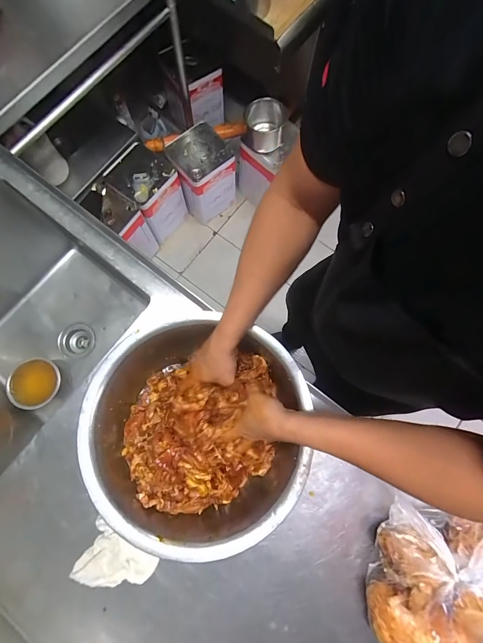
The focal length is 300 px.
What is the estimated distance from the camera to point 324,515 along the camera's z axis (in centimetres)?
58.5

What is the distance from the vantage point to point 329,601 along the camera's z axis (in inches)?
21.64

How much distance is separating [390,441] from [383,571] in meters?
0.311

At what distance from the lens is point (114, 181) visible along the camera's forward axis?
131.7 centimetres

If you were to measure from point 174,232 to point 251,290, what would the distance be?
1.281 metres

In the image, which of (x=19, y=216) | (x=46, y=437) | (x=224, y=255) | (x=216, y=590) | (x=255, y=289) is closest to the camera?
(x=255, y=289)

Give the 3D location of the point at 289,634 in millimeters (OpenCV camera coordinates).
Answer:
(84, 552, 532)

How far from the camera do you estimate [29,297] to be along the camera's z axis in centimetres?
104.6

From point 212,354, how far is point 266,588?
0.447 m

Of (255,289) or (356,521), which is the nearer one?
(255,289)

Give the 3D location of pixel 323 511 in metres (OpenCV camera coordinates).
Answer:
(0.158, 0.369, 0.586)

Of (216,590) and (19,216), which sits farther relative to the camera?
(19,216)

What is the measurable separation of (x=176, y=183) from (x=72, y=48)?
58.8 cm

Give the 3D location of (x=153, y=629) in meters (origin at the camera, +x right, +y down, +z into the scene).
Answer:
(-0.156, 0.549, 0.538)

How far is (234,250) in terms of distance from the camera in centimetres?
166.5

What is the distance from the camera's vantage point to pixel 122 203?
1.299m

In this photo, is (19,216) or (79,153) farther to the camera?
(79,153)

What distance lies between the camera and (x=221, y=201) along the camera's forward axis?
1584mm

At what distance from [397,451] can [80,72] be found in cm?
123.6

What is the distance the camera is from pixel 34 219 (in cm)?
92.1

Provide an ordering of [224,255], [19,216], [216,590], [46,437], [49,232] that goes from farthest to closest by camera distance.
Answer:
[224,255]
[49,232]
[19,216]
[46,437]
[216,590]

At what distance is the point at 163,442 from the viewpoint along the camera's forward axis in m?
0.525

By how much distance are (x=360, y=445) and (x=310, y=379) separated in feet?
3.713
